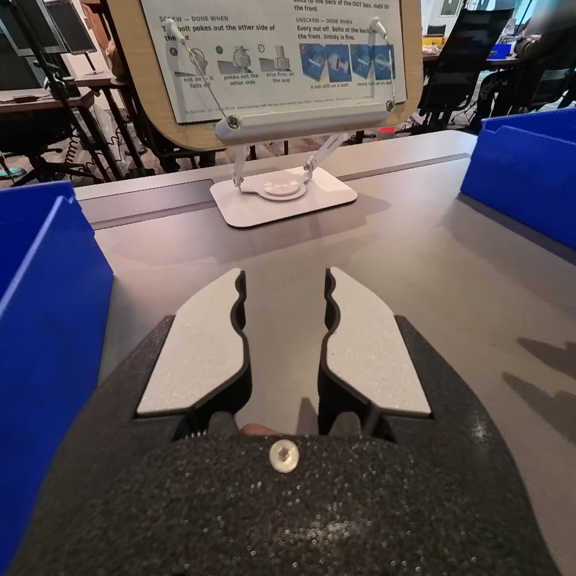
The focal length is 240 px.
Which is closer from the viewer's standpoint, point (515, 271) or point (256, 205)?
point (515, 271)

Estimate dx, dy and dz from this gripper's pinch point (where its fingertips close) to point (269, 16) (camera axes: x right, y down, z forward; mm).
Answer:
(-18, -261, 97)

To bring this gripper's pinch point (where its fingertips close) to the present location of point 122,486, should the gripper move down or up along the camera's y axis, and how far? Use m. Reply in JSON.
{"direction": "down", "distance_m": 0.046}

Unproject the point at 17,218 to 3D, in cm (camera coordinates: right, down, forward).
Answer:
(-25.0, -6.4, 22.3)

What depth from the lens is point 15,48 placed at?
1076 mm

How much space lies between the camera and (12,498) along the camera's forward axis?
0.100 meters

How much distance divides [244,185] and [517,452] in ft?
1.516

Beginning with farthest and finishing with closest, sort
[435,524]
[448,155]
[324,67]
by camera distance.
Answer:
[448,155] → [324,67] → [435,524]

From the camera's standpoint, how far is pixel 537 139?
0.295m

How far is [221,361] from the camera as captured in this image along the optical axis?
0.242 feet

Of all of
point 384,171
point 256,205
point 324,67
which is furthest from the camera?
point 384,171

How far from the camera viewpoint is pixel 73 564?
0.037m

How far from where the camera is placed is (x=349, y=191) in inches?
16.43

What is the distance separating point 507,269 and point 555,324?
76 mm

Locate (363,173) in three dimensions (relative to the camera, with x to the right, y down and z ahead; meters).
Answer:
(0.149, -0.225, 0.477)

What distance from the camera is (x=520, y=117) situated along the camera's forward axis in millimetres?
370

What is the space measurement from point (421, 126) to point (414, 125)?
141 mm

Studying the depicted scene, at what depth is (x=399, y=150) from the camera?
0.568m

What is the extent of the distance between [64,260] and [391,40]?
41.3cm

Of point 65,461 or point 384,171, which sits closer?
point 65,461

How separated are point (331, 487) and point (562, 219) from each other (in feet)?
1.443

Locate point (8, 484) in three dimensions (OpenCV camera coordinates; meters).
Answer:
(-0.116, 0.081, 0.100)

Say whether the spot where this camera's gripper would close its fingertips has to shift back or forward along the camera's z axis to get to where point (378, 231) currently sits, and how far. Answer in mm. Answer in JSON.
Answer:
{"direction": "forward", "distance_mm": 194}

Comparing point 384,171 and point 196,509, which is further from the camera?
point 384,171

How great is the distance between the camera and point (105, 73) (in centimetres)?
181.1

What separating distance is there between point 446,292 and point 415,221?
143mm

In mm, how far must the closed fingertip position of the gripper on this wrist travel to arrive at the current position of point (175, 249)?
231
